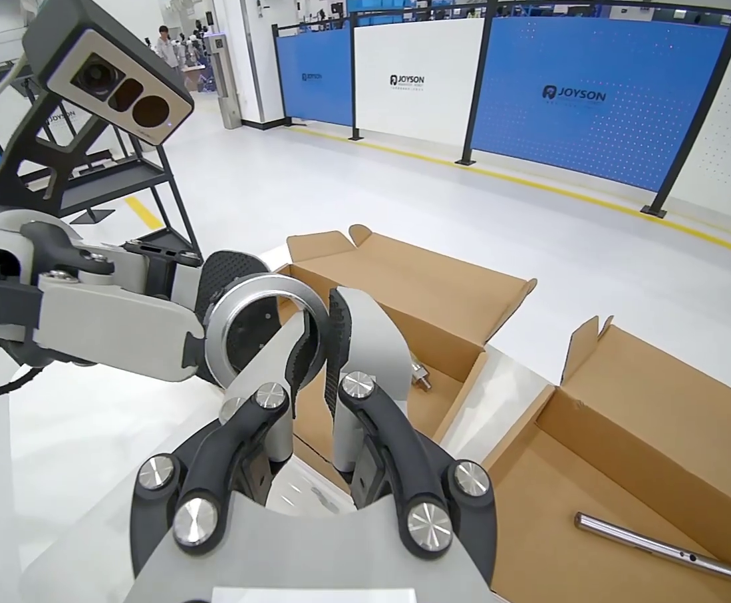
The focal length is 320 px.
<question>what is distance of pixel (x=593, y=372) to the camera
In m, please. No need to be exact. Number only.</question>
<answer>0.40</answer>
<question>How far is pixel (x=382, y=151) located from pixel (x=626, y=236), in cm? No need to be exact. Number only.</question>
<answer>214</answer>
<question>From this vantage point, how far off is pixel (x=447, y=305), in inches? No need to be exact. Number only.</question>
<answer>20</answer>
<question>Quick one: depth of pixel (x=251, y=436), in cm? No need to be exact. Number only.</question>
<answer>8</answer>
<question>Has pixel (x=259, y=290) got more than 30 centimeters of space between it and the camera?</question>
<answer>no</answer>
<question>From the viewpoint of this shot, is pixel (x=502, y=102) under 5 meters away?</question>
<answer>yes</answer>
